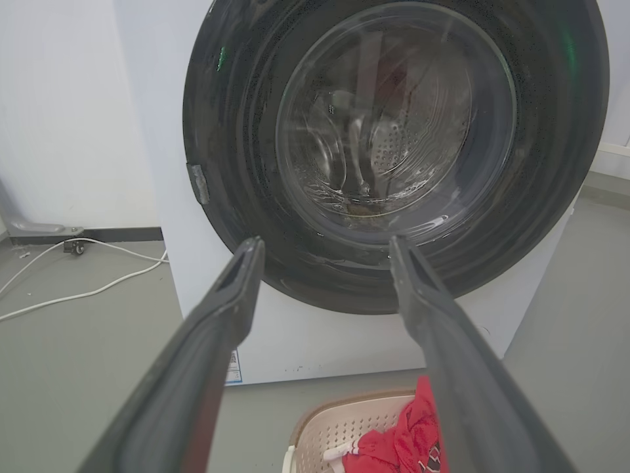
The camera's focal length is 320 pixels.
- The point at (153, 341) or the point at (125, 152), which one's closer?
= point at (153, 341)
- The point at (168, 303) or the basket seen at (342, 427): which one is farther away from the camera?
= point at (168, 303)
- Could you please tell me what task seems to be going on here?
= The robot or hand-held gripper seems to be doing laundry at a washing machine.
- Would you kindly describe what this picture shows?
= Two dark gripper fingers reach toward a white front-loading machine with a round black-rimmed door, with a light-coloured basket holding red fabric on the grey floor below.
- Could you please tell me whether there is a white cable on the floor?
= Yes, on the left side.
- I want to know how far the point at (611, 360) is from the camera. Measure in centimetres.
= 65.5
